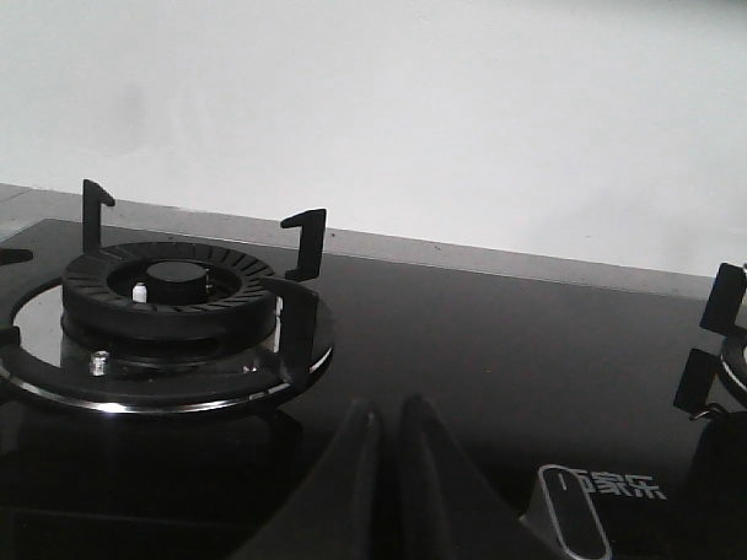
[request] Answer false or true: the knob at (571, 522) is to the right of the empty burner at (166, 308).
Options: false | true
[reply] true
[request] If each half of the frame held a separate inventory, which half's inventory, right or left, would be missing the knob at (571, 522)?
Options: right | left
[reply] left
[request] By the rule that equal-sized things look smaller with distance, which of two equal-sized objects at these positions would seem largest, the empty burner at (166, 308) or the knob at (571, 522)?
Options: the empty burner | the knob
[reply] the knob
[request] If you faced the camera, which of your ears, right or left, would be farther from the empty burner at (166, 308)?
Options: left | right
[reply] left
